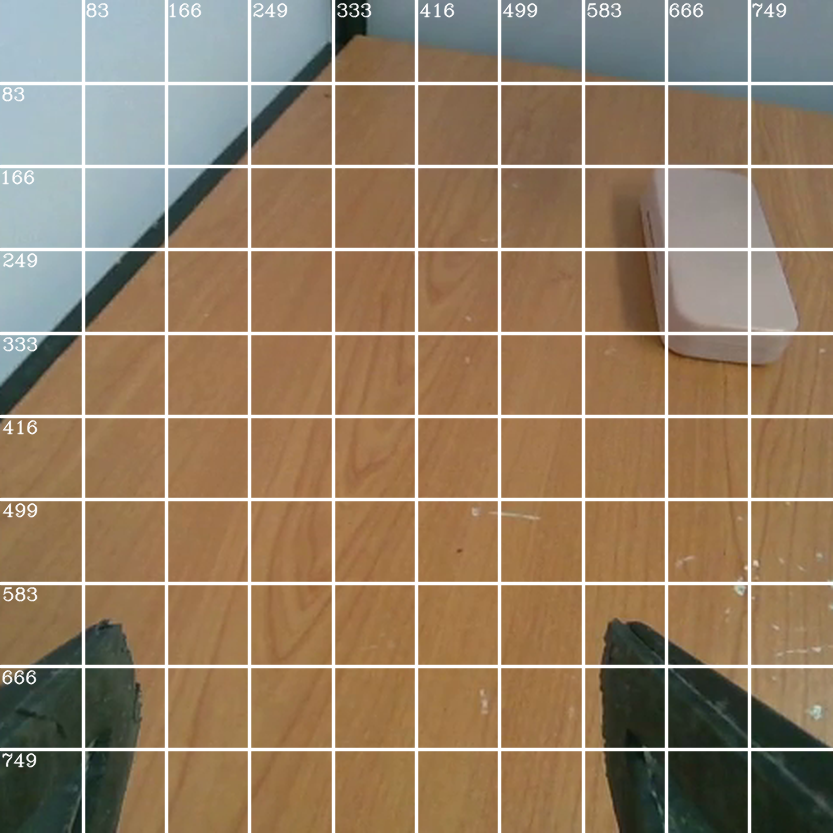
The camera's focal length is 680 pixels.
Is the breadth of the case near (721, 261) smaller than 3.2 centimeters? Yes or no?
No
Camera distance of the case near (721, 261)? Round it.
Depth: 41 centimeters.
